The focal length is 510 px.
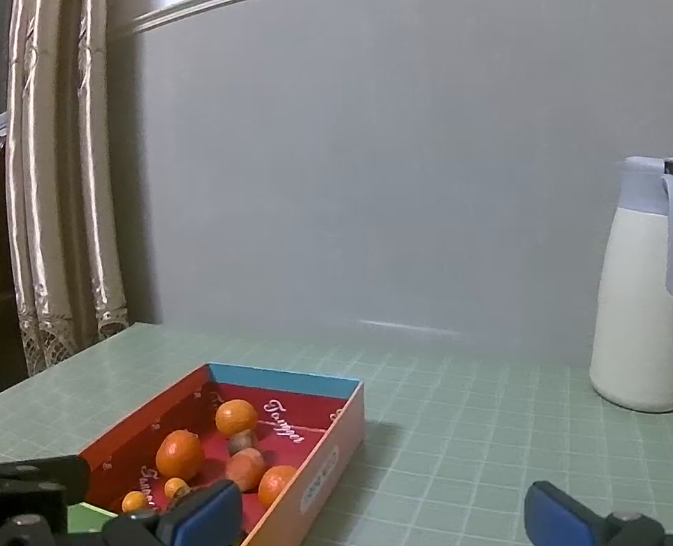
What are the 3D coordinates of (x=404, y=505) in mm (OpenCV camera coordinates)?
(49, 173, 359)

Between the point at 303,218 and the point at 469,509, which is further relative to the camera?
the point at 303,218

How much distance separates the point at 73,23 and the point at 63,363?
1.944 ft

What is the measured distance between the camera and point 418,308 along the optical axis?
69.8 cm

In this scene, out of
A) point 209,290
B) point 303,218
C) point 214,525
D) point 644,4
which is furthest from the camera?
point 209,290

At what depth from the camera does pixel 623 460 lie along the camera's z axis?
0.387 metres

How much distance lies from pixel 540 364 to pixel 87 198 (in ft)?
2.489

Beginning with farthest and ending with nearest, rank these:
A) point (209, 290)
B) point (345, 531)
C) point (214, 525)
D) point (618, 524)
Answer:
point (209, 290) → point (345, 531) → point (214, 525) → point (618, 524)

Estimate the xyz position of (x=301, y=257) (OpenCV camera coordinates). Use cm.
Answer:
(-5.1, -2.3, 76.4)

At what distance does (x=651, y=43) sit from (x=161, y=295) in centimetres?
85.2

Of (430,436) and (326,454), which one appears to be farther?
(430,436)

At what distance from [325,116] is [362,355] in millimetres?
335

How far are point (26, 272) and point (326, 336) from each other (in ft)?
1.774

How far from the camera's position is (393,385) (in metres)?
0.574

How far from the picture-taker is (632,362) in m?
0.465

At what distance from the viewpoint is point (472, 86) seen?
0.619 meters

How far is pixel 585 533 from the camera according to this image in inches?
3.36

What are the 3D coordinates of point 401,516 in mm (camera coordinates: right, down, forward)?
(46, 176, 347)

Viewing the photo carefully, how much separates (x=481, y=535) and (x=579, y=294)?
38.5cm

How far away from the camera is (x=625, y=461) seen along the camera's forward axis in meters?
0.384

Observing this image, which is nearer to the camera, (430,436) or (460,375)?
(430,436)

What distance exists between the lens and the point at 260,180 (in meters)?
0.771

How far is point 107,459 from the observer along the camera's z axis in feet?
1.186
